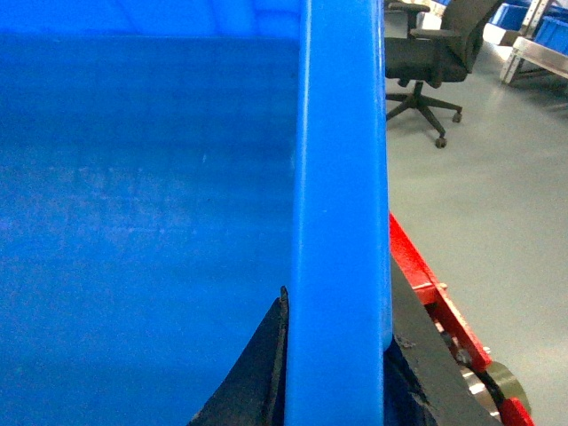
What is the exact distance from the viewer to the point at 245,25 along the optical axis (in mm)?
247

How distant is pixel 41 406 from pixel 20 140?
0.592ft

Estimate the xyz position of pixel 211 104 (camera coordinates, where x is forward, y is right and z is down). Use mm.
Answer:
(250, -55, -82)

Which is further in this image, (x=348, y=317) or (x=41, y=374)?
(x=41, y=374)

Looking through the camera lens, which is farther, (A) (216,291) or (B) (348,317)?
(A) (216,291)

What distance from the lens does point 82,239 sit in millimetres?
226

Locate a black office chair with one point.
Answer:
(427, 58)

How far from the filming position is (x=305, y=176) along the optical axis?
7.0cm

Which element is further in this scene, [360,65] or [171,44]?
[171,44]

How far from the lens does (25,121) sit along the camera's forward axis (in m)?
0.262

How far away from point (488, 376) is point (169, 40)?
425 mm

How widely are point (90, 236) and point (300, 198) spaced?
203 mm

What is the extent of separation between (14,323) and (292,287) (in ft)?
0.824

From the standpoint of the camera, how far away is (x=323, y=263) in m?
0.066

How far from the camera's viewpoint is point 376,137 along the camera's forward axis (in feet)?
0.234

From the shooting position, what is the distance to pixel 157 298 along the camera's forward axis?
8.45 inches

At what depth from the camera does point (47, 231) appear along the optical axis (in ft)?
0.753

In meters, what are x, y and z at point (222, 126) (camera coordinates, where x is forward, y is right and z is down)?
(0.245, -0.047, -0.064)
